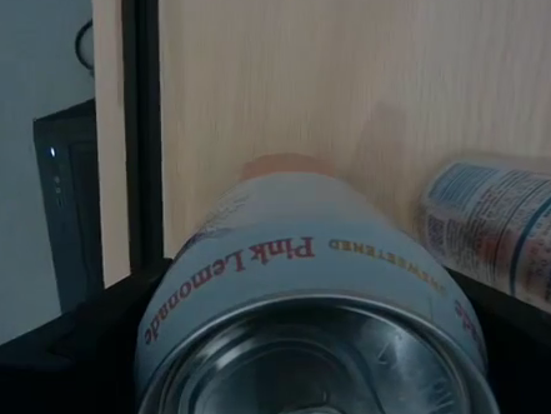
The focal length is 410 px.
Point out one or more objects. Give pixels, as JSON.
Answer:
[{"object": "pink-lemonade can", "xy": [319, 319]}]

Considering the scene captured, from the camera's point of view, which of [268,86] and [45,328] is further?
[268,86]

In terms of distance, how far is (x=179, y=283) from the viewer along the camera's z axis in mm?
71

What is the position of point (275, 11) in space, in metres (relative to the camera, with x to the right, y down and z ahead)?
(0.000, -0.077, 0.160)

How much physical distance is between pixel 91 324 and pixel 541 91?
186 mm

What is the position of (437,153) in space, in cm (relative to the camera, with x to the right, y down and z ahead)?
(6.7, -2.2, 17.1)

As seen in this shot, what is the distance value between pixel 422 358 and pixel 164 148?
133 millimetres

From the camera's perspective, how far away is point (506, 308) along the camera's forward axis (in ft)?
0.255

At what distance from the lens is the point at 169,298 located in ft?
0.229

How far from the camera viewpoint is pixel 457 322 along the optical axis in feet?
0.224

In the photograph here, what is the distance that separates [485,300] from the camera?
0.266 feet

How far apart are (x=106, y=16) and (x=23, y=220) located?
102.8 cm

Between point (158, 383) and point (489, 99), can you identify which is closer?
point (158, 383)

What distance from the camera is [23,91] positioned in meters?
0.975

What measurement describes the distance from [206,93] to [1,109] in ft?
3.498

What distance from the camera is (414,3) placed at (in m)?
0.162

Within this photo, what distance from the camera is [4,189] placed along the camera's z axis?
3.316 feet
